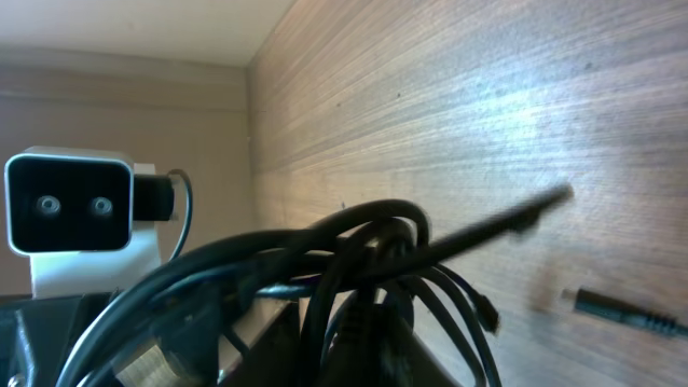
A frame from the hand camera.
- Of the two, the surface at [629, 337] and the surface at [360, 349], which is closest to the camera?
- The surface at [360, 349] is the nearer one.
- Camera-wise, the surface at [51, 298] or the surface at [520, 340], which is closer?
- The surface at [51, 298] is nearer the lens.
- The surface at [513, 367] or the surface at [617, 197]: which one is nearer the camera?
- Should be the surface at [617, 197].
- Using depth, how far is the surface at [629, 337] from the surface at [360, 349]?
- My estimate is 190mm.
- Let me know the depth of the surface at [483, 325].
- Approximately 258mm.
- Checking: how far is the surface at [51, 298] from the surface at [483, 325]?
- It comes to 259mm.
